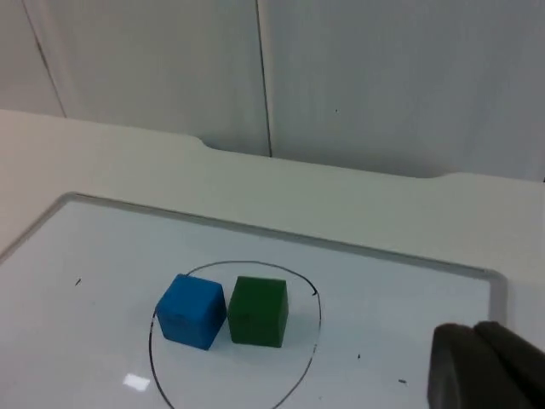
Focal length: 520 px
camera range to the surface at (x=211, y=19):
73 centimeters
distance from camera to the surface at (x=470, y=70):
65 centimeters
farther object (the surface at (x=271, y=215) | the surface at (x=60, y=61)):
The surface at (x=60, y=61)
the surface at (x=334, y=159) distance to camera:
81 centimeters
